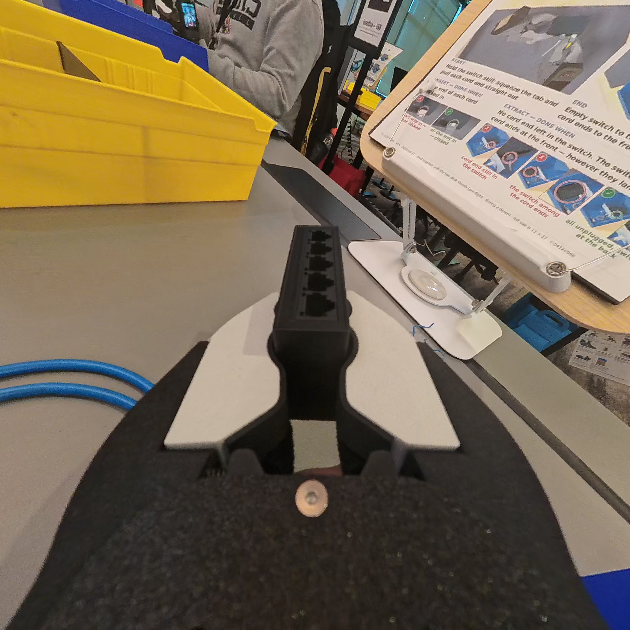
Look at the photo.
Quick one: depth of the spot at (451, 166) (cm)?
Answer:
Approximately 26.1 cm.
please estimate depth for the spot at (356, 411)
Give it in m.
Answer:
Approximately 0.069 m.
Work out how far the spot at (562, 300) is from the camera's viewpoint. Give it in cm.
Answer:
Approximately 21.2 cm.
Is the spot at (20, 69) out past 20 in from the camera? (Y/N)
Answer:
N.
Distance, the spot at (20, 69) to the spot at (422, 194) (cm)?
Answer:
Approximately 31.2 cm.
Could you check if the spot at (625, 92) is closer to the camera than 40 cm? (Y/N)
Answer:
Y.
